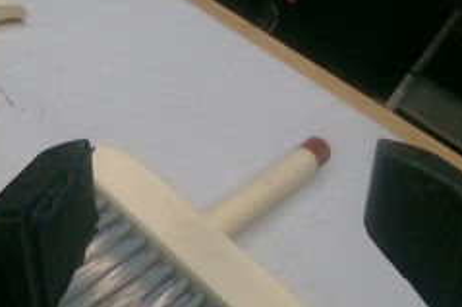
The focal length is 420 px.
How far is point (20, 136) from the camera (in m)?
0.25
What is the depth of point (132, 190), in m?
0.22
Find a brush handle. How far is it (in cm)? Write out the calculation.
Position in the image: (246, 205)
Edges: (261, 174), (279, 199)
Apparent size = √((279 - 261)² + (199 - 174)²) = 31 px
Actual size ≈ 1.9 cm
Depth = focal length · actual size / apparent size = 420 · 1.9 / 31 = 25.7 cm
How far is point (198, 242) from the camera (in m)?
0.20
